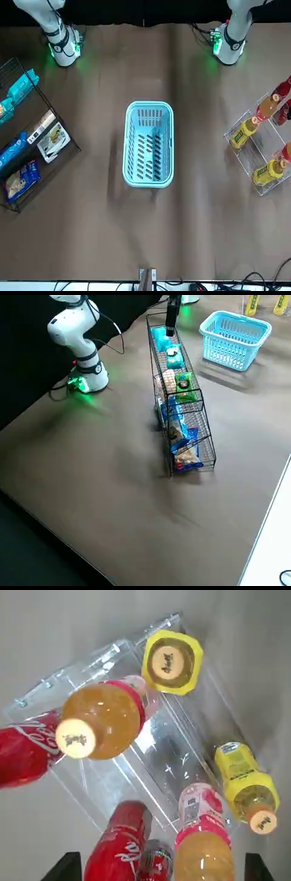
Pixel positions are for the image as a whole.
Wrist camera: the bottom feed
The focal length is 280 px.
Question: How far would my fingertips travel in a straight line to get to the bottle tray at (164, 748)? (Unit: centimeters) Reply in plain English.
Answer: About 35.3 cm.

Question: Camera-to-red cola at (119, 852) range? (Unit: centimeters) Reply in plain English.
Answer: Approximately 26.9 cm.

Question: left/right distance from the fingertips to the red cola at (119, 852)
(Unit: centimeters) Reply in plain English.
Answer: It comes to 5.1 cm to the left.

